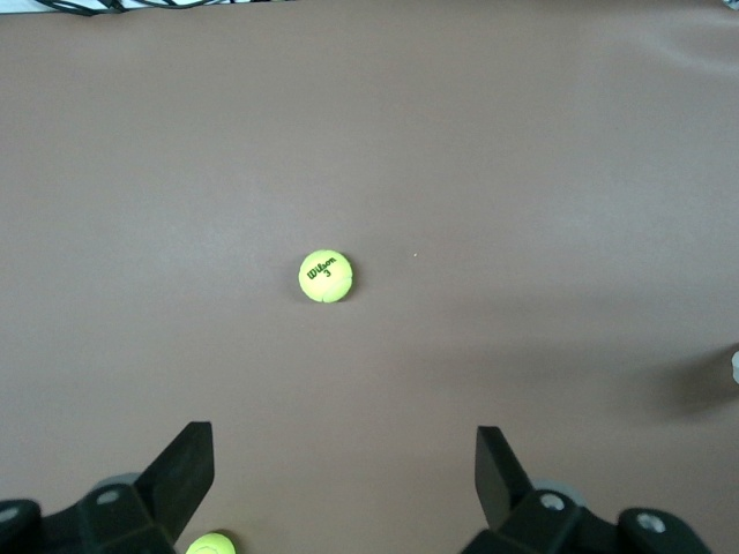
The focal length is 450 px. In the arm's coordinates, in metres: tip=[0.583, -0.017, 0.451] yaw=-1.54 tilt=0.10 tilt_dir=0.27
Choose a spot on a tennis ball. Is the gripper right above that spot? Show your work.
Tennis ball: pixel (325, 277)
Where the gripper would land: (374, 329)
Offset right in the image ≈ -0.059 m
Offset up in the image ≈ 0.072 m
Image right, in the arm's axes = (cos(yaw), sin(yaw)) = (cos(-1.54), sin(-1.54)) = (0.031, -1.000)
Image up, in the arm's axes = (-sin(yaw), cos(yaw)) = (1.000, 0.031)
Move = offset right × image right + offset up × image up = -0.059 × (0.031, -1.000) + 0.072 × (1.000, 0.031) = (0.070, 0.061) m
Target = tip + move = (0.583, -0.017) + (0.070, 0.061) = (0.653, 0.044) m
Distance to move = √(0.070² + 0.061²) = 0.093 m
Lined up (within 0.02 m)? 0.093 ≥ 0.02, so no
